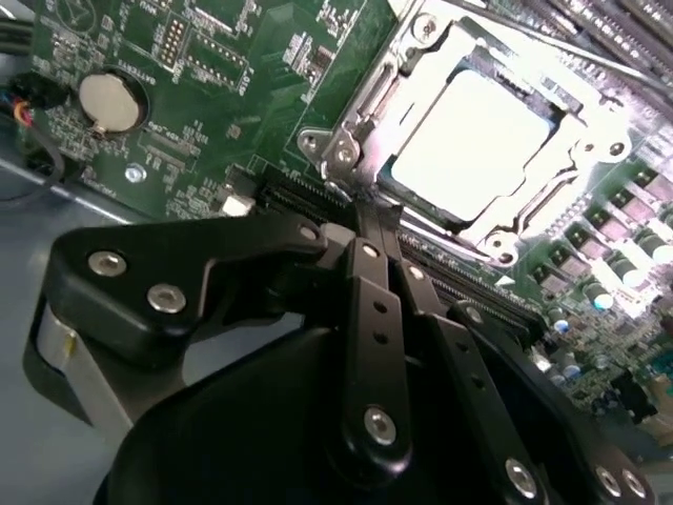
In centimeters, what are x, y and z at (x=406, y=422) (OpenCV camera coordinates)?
(1.1, 2.7, 6.5)

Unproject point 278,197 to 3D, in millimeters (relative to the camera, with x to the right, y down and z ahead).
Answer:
(-21, -20, 156)

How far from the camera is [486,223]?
15.9 cm

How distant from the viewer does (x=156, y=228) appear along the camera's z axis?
0.283 feet

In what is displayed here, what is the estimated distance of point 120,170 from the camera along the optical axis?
161 mm

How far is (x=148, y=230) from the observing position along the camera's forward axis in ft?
0.278

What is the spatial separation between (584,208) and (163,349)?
6.23 inches

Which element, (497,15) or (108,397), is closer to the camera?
(108,397)

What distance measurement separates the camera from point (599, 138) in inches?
5.59

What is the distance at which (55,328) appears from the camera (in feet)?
0.235

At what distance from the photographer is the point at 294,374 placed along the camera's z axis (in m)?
0.075

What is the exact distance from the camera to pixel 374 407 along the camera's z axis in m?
0.065

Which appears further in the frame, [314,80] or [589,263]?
[589,263]

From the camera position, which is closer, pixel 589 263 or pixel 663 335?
pixel 589 263

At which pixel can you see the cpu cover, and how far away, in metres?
(552, 174), 0.148 metres

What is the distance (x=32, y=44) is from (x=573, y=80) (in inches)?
7.06

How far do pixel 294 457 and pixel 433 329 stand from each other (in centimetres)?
4.7

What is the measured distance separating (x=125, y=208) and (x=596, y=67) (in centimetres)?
17.8
